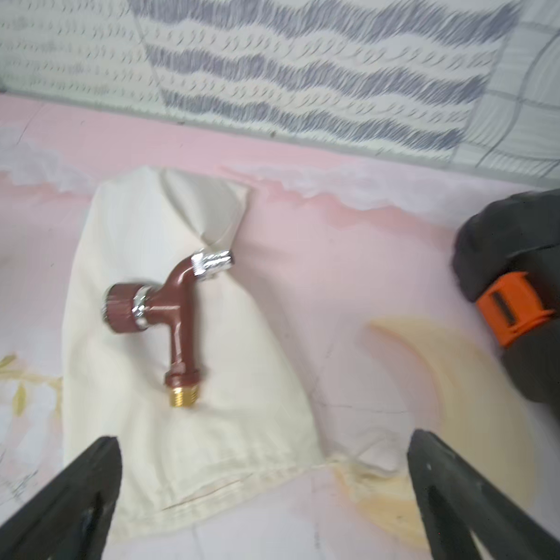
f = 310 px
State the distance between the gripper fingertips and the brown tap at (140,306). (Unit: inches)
~7.2 inches.

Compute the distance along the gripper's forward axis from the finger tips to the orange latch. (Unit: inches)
~5.0 inches.

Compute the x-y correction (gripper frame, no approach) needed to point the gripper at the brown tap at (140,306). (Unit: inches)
Left: 3.9 inches, down: 1.8 inches.

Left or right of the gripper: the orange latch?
Right.

